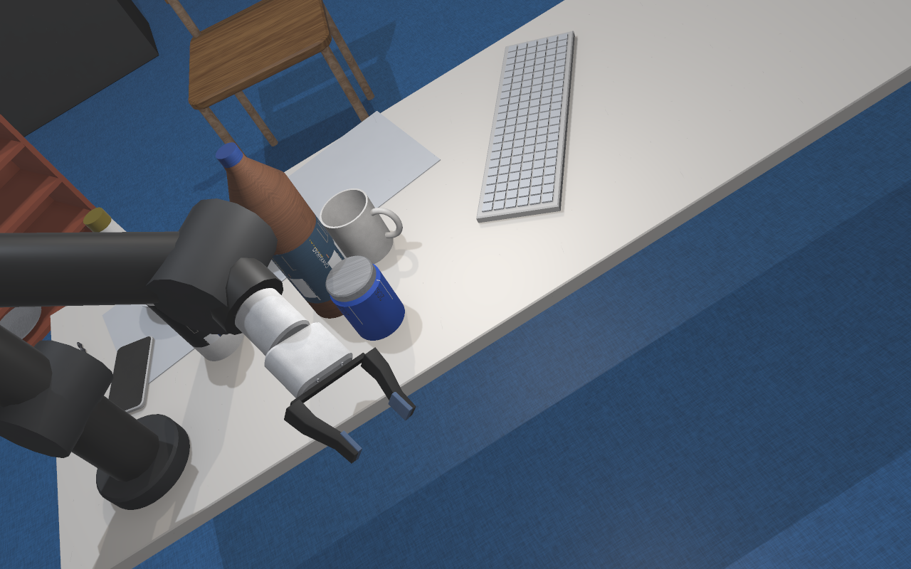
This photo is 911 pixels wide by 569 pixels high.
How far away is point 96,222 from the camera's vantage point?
0.997 metres

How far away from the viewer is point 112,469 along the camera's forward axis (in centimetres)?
103.5

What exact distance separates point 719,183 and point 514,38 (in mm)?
575

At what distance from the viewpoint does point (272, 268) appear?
128.9cm

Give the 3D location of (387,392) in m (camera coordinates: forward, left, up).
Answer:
(0.808, 0.072, -0.115)

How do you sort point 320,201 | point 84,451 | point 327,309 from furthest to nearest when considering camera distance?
point 320,201 > point 327,309 > point 84,451

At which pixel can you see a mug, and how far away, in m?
(362, 229), 1.156 m

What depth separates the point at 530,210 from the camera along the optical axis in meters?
1.138

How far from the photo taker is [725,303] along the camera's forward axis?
164.8cm

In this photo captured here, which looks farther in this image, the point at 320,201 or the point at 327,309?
the point at 320,201

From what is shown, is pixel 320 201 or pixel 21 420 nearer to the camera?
pixel 21 420

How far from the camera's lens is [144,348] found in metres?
1.267

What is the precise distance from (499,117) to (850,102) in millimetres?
529

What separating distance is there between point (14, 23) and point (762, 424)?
3.301 meters

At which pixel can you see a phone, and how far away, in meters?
[132,375], 1.237 meters

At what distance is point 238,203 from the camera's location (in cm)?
99.5

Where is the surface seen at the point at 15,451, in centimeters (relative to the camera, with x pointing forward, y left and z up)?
(218.5, 126.0, -47.8)

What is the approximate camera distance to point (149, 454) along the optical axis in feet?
3.482

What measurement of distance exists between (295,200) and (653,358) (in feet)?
3.009
